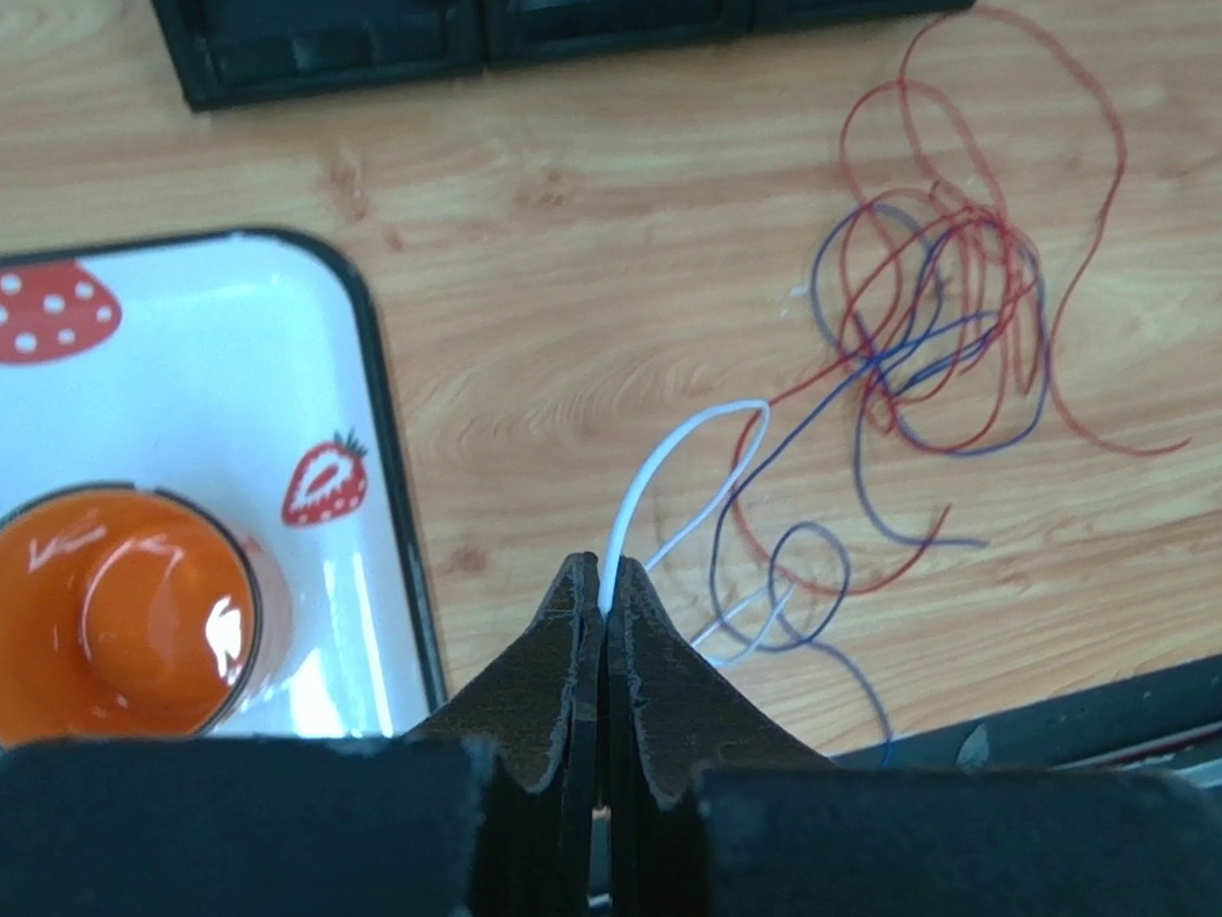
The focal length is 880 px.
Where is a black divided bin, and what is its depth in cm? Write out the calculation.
Position in the image: (274, 36)
Edge pixels: (166, 41), (481, 41)
Apparent size = 481 - 166 = 315 px
Physical size ~ 11.9 cm
Distance from the camera = focal length * physical size / apparent size = 880 * 11.9 / 315 = 33.2 cm
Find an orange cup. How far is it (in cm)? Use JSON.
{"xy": [105, 616], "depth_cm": 32.8}
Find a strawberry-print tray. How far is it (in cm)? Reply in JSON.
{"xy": [166, 364], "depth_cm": 35.5}
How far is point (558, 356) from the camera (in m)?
0.390
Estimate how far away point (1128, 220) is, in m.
0.459
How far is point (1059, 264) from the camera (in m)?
0.447
